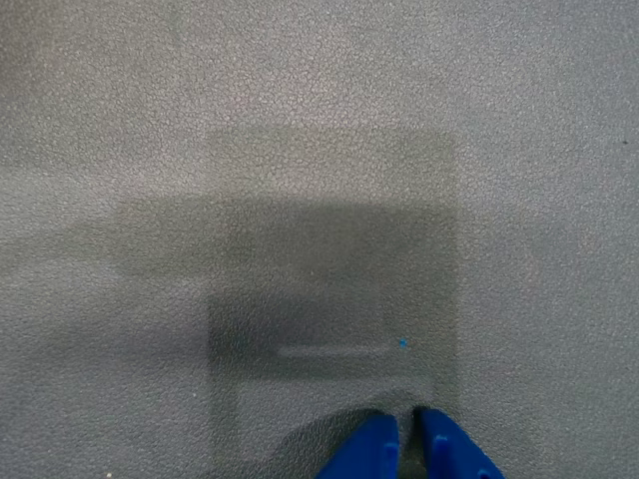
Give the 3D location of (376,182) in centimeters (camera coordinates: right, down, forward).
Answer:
(1.6, -1.7, 9.5)

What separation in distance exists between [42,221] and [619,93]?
0.165 m

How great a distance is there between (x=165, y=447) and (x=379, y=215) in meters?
0.085

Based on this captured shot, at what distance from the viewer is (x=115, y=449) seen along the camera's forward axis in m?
0.092

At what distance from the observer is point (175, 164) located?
0.303 ft

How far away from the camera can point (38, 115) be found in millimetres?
90

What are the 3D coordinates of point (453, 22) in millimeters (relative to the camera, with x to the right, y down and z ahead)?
(38, -62, 97)

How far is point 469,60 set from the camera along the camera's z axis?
97 mm

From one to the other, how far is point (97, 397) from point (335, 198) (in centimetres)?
8.3

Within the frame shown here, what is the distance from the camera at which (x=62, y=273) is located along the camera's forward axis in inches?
3.57

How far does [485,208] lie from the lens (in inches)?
3.82

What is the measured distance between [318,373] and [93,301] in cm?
6.2

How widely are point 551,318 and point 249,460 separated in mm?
92

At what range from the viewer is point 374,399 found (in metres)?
0.095

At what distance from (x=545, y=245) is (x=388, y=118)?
5.7 centimetres

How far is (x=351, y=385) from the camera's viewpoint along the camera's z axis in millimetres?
95

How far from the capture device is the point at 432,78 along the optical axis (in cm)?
9.7

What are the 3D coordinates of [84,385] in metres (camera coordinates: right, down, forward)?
(-0.061, 0.037, 0.091)
